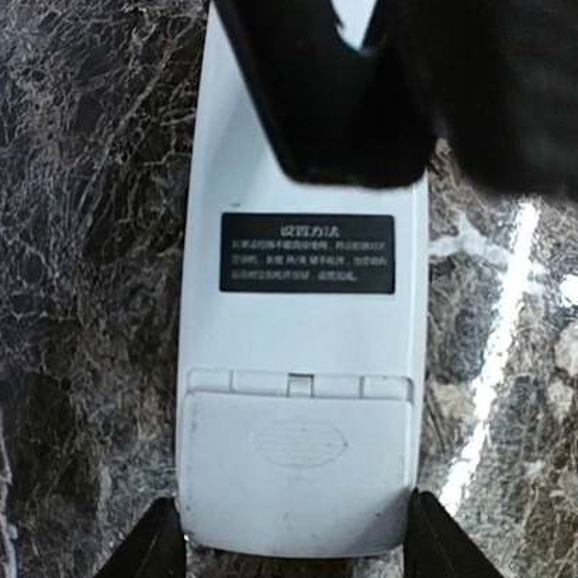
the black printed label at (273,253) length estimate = 4 cm.
